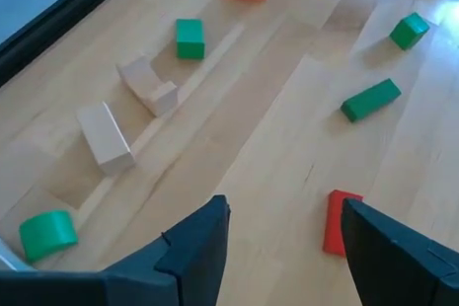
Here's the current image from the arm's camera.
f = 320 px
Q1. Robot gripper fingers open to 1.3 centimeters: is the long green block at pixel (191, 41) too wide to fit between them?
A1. yes

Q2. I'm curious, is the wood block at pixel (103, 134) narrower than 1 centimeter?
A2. no

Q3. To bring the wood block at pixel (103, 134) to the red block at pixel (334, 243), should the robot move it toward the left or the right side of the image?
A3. right

